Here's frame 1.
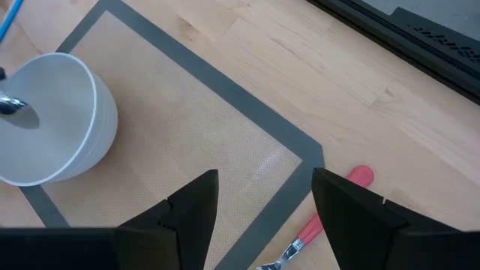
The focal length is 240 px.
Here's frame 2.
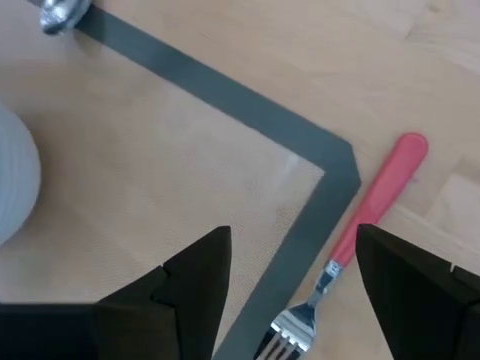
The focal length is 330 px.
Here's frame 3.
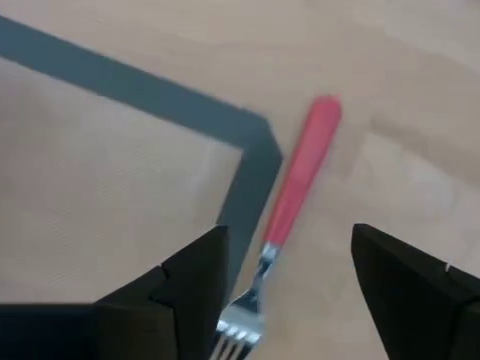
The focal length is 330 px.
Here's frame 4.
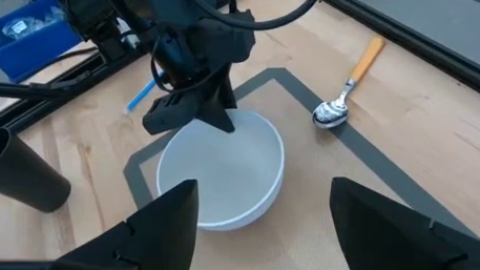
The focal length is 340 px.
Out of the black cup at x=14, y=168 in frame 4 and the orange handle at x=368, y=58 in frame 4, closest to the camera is the black cup.
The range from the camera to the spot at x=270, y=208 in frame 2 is 23.1 centimeters.
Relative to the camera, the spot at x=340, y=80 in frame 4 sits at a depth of 49.1 centimeters.
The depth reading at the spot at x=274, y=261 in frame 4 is 37.1 centimeters.
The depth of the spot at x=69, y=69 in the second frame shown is 28.9 centimeters.
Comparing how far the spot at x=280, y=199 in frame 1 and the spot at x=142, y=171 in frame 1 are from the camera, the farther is the spot at x=142, y=171 in frame 1.
